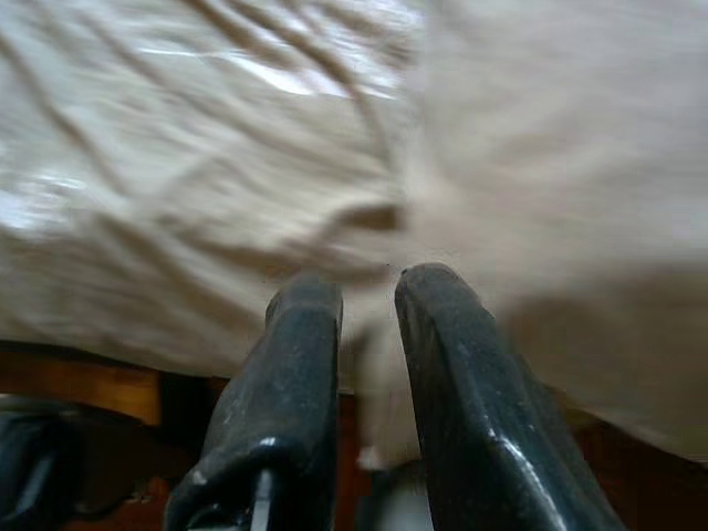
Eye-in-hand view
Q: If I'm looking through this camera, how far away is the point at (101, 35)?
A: The distance from the camera to the point at (101, 35) is 10.4 in.
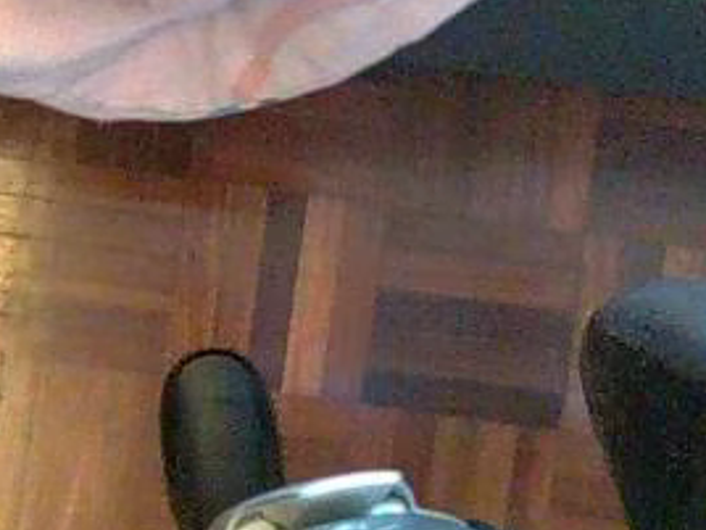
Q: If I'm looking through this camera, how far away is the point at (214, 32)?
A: The distance from the camera to the point at (214, 32) is 14.2 in.
